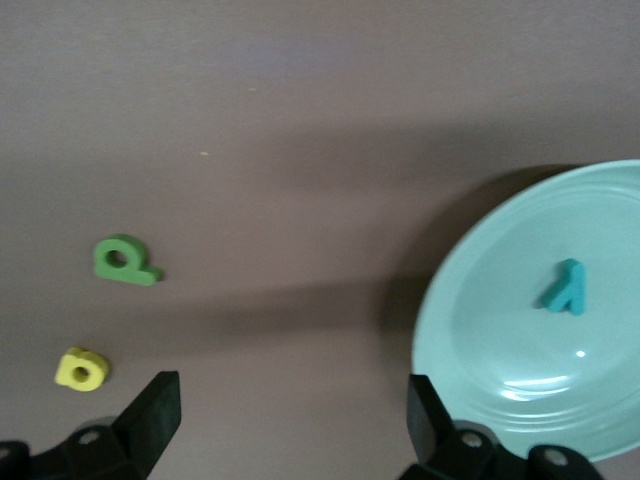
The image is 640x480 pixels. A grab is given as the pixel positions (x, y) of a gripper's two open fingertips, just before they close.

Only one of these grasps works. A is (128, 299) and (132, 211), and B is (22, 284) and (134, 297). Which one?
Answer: A

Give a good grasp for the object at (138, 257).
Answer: [[128, 294], [131, 217]]

